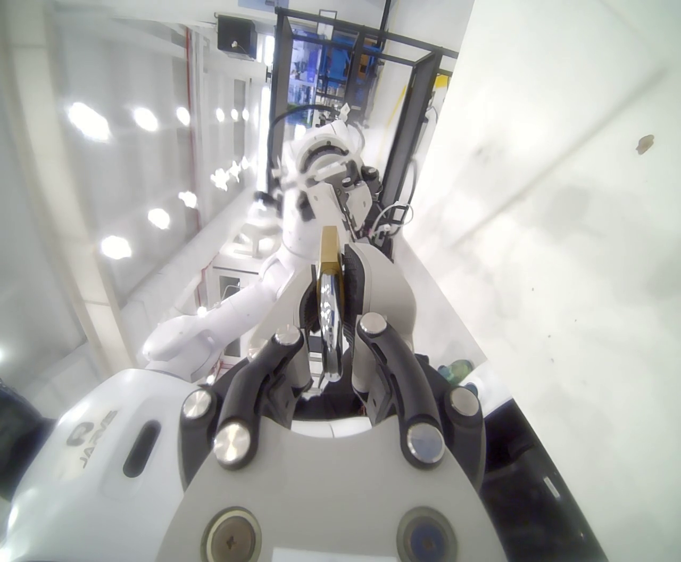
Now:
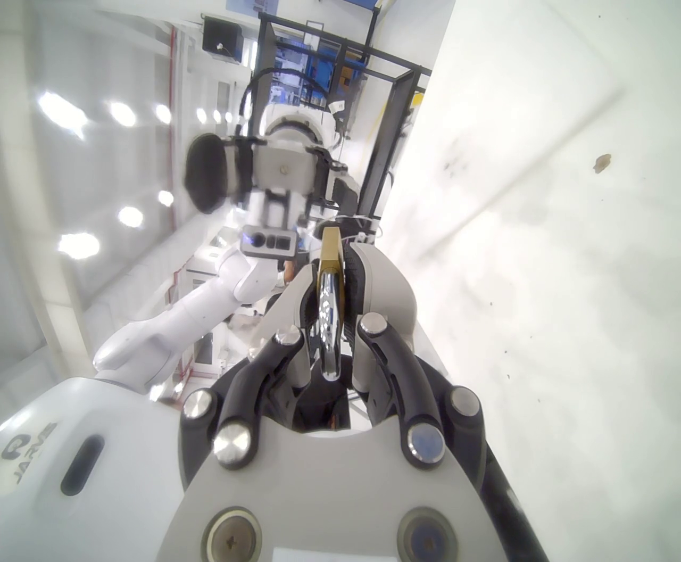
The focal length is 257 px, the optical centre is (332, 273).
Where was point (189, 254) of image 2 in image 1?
[214, 251]
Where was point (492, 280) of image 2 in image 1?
[532, 266]
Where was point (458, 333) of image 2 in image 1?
[496, 320]
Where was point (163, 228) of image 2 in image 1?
[189, 228]
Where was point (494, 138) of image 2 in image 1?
[529, 121]
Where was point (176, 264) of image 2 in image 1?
[204, 261]
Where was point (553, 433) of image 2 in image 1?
[597, 413]
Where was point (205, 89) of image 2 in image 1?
[222, 88]
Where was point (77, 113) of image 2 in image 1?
[103, 121]
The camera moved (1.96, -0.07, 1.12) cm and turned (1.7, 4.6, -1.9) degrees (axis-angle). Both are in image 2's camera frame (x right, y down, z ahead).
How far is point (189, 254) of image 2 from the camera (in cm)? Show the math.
In image 1: (214, 251)
Lens distortion: small
Corrected for the turn = (214, 251) rotated by (-1.7, -4.6, 1.9) degrees = (189, 254)
Disparity in x = 189 − 189 = 0 px, too small to triangulate
Estimated depth ≈ 526.1 cm
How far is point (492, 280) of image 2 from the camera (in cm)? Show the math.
In image 1: (532, 266)
Lens distortion: too large to triangulate
Estimated depth ≈ 25.9 cm
